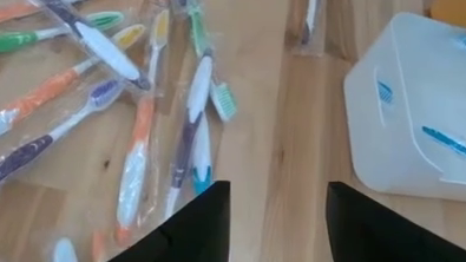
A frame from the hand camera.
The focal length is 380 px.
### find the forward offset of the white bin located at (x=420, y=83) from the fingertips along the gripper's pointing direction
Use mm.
298 millimetres along the approach axis.

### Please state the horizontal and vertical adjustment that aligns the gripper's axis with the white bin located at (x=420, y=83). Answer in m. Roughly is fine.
It's 0.18 metres to the right and 0.04 metres down in the gripper's frame.

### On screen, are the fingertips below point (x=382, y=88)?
Yes.

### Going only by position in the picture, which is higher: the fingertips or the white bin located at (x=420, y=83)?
In the picture, the white bin located at (x=420, y=83) appears higher than the fingertips.

